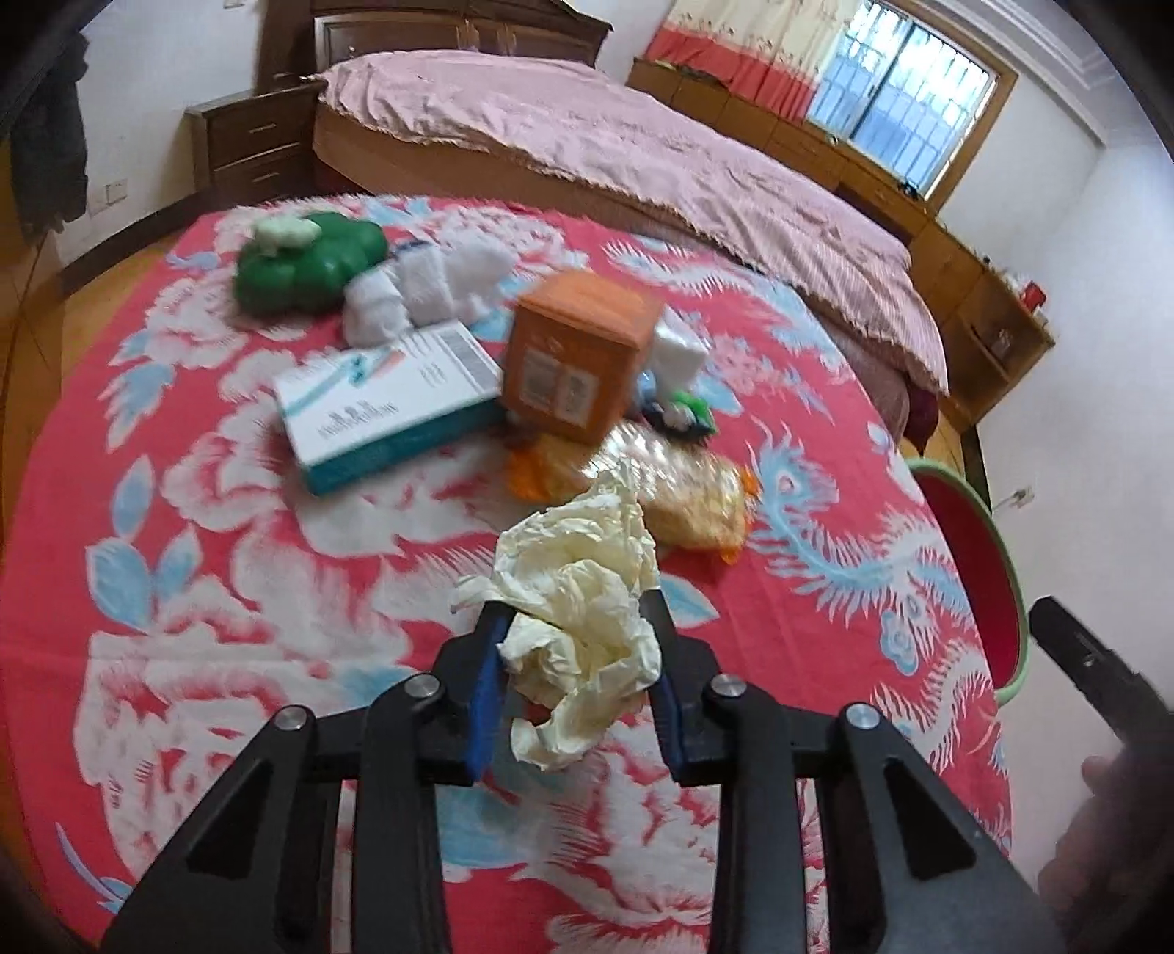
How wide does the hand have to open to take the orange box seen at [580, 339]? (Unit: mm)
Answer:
43 millimeters
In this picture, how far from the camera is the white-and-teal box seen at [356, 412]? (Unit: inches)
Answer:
5.8 inches
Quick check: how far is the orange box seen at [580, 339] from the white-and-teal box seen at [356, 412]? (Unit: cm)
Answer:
8.3 centimeters
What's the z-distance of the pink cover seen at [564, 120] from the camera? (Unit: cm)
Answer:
82.6 centimeters
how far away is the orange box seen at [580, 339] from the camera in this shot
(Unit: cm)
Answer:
13.5 centimeters
